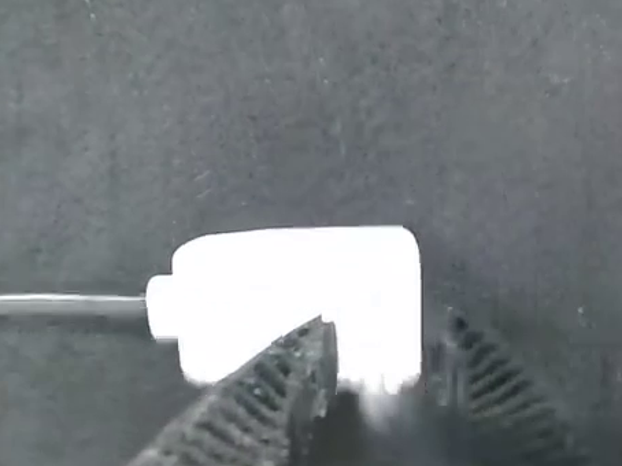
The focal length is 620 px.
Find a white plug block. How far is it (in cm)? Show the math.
Position in the image: (240, 289)
Edges: (148, 309), (421, 309)
Apparent size = 421 - 148 = 273 px
Real size ~ 5.9 cm
Distance from the camera = focal length * real size / apparent size = 620 * 5.9 / 273 = 13.4 cm
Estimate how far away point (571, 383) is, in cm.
14.5
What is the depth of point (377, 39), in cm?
13.9
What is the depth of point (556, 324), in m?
0.14
